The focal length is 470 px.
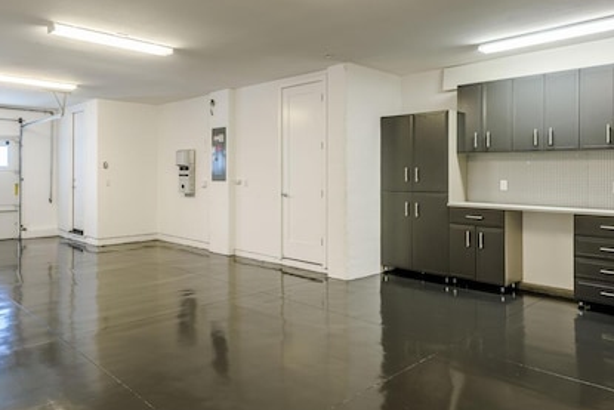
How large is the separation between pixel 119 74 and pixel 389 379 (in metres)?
5.52

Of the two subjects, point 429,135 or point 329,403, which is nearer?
point 329,403

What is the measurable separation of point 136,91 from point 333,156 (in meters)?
3.80

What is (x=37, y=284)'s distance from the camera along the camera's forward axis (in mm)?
5472

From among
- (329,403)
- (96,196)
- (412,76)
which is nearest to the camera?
(329,403)

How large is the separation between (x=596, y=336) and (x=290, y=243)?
3904 millimetres

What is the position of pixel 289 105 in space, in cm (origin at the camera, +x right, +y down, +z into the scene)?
(-28, -146, 696)

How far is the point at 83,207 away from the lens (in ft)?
29.7

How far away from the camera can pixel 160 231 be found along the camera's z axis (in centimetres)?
955

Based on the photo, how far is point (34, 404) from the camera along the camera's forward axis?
8.59 feet

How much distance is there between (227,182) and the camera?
788 centimetres

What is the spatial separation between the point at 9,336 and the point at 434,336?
3.49 m

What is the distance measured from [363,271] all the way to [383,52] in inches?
110

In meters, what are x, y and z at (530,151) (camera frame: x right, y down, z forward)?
(2.51, -0.61, 5.67)

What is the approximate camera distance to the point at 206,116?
27.6ft

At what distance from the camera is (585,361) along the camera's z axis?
363 centimetres

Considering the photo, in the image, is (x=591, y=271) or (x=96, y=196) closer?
(x=591, y=271)

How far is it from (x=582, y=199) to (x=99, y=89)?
7.03 m

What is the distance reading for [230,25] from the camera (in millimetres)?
4476

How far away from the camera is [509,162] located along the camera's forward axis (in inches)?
237

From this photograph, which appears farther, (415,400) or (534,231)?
(534,231)

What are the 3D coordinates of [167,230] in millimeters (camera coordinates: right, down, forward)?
(-2822, 505, 9355)

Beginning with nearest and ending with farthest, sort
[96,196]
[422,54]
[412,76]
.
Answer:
[422,54], [412,76], [96,196]
